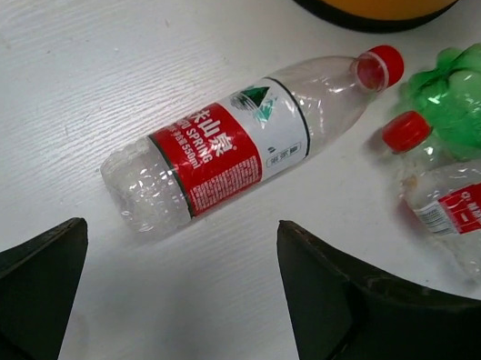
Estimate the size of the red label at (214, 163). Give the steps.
Real span ≈ 5.6 cm
Edges: (189, 117), (231, 195)
Span in pixels = √((231 - 189)² + (195 - 117)²) = 89 px
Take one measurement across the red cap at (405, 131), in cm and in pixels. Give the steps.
Real span ≈ 2.5 cm
Edges: (395, 118), (416, 146)
Span in pixels = √((416 - 395)² + (146 - 118)²) = 35 px
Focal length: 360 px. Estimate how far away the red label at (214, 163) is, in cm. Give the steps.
Distance = focal length × real span / span in pixels = 360 × 5.6 / 89 = 22.7 cm
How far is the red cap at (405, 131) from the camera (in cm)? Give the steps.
Distance = focal length × real span / span in pixels = 360 × 2.5 / 35 = 25.7 cm
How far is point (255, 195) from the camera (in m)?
0.281
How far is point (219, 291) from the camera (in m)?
0.275
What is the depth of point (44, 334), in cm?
11.0
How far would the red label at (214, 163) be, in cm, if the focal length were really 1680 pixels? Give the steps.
Distance = focal length × real span / span in pixels = 1680 × 5.6 / 89 = 105.7 cm
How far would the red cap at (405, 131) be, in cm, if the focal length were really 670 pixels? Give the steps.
Distance = focal length × real span / span in pixels = 670 × 2.5 / 35 = 47.9 cm
